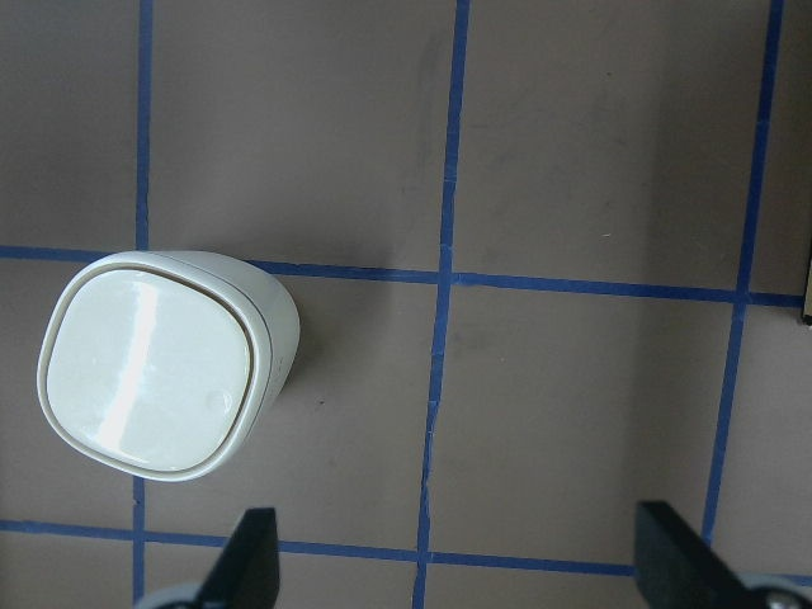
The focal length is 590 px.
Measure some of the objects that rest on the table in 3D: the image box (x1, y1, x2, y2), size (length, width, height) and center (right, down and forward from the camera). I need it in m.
1. white plastic container: [38, 251, 299, 481]; [0.129, 0.128, 0.139]; [-0.146, 0.030, 0.409] m

